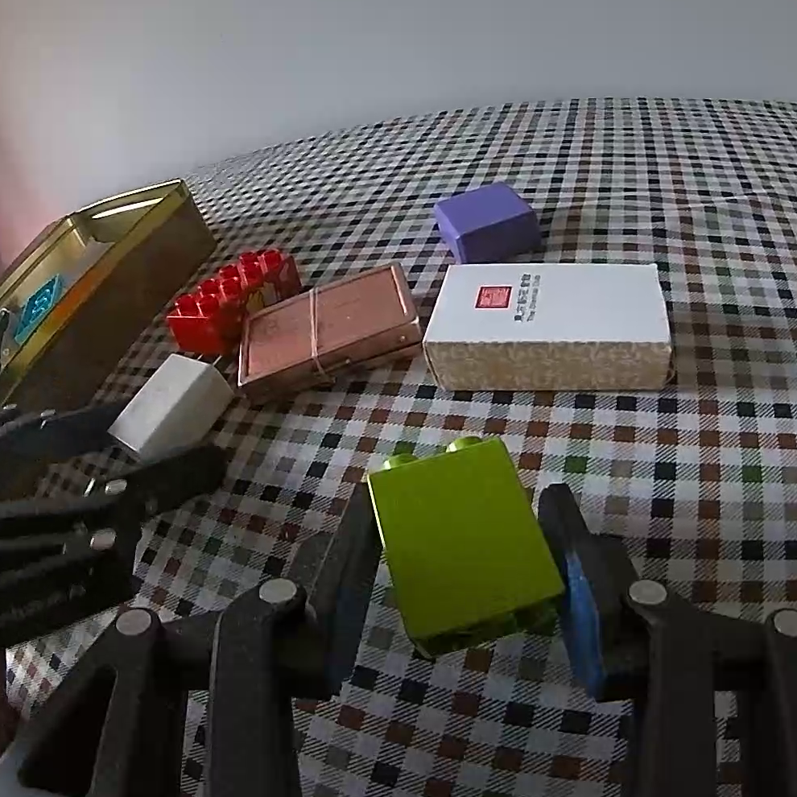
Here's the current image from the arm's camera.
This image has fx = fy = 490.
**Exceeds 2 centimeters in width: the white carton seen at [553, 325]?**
Yes

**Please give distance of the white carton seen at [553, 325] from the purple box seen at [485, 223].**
About 7.8 centimeters

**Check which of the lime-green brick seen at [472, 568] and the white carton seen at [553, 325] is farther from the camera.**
The white carton

